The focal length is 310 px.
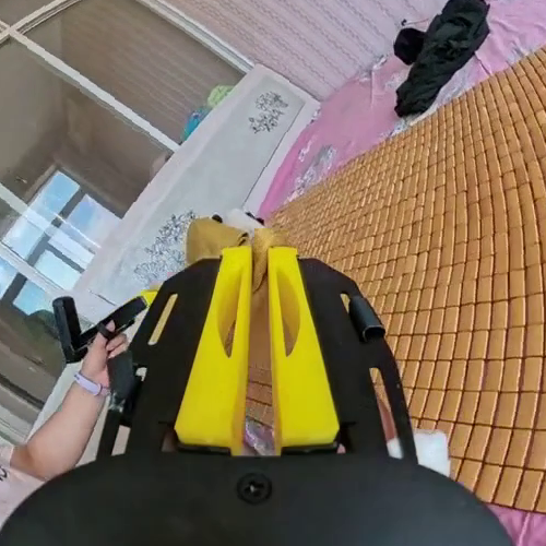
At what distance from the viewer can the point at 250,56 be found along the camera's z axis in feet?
5.673

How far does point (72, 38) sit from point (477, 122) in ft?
6.992

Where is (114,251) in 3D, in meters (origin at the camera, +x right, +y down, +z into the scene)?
(-0.663, -0.081, 1.177)

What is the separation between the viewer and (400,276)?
1.679 ft

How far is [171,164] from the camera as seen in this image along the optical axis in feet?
4.447

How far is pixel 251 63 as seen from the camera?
1.766 m

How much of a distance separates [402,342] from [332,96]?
1748mm

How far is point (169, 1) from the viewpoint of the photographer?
4.866 ft

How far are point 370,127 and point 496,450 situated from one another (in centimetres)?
102.0

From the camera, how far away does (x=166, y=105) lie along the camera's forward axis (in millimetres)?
1503

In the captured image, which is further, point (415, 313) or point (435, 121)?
point (435, 121)

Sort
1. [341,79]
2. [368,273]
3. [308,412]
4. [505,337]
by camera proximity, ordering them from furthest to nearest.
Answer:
[341,79] → [368,273] → [505,337] → [308,412]

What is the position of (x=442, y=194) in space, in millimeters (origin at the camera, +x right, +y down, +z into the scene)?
(323, -141, 522)

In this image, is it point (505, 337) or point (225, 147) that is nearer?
point (505, 337)

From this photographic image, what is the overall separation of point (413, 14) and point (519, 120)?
131.9cm

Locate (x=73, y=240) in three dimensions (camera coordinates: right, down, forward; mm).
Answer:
(-886, -130, 1188)

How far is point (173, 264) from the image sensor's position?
1.263 m

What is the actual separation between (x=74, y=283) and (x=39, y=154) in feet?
2.220

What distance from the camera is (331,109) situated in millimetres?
1549

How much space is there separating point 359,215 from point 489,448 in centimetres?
58.5

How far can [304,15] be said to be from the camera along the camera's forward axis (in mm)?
1385

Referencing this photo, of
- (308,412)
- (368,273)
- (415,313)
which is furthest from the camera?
(368,273)

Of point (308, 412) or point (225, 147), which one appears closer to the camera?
point (308, 412)
